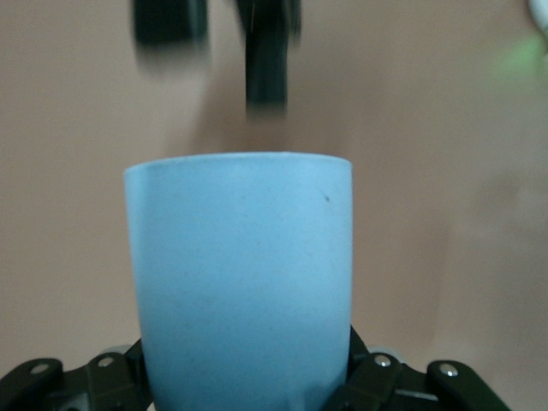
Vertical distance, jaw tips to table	11.5 in
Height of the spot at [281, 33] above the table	8.8 in
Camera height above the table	18.0 in
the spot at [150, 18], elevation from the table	10.2 in
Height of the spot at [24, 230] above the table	0.0 in
